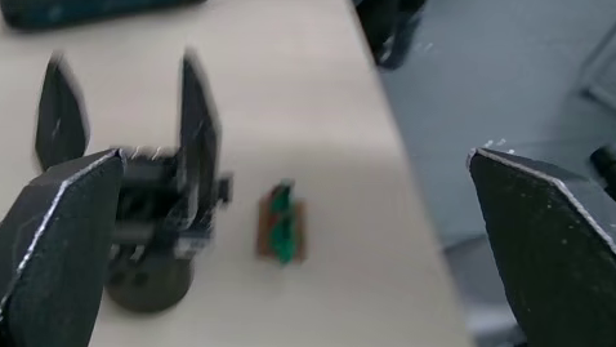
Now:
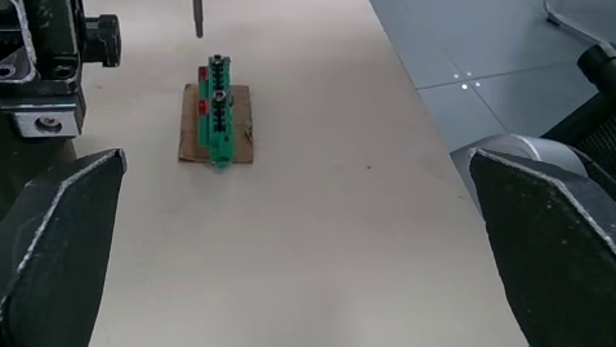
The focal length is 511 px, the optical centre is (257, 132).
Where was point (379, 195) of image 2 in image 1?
[392, 292]
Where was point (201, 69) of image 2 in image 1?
[274, 187]
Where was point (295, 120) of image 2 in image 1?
[337, 230]
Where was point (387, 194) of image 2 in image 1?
[398, 291]
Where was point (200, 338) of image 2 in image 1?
out of view
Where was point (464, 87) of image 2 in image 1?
hidden
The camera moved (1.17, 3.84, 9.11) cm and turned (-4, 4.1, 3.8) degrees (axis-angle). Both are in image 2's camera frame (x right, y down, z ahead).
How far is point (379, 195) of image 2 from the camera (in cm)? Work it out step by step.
In image 1: (392, 292)
Lens distortion: small
Corrected for the turn = (392, 292) rotated by (4, -4.1, -3.8) degrees = (360, 244)
Shift in y = 244 - 195 = 49 px
Pixels from centre = 244 - 132 = 112 px
Depth = (focal length * move down - pixels from centre * move ahead) / shift = (511 * 3.84 - 112 * 9.11) / 49 = (1962.24 - 1020.32) / 49 = 941.92 / 49 = 19.2 cm
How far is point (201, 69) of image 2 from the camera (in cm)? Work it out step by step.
In image 1: (274, 187)
Lens distortion: small
Corrected for the turn = (274, 187) rotated by (4, -4.1, -3.8) degrees = (240, 151)
Shift in y = 151 - 69 = 82 px
Pixels from centre = 151 - 132 = 19 px
Depth = (focal length * move down - pixels from centre * move ahead) / shift = (511 * 3.84 - 19 * 9.11) / 82 = (1962.24 - 173.09) / 82 = 1789.15 / 82 = 21.8 cm
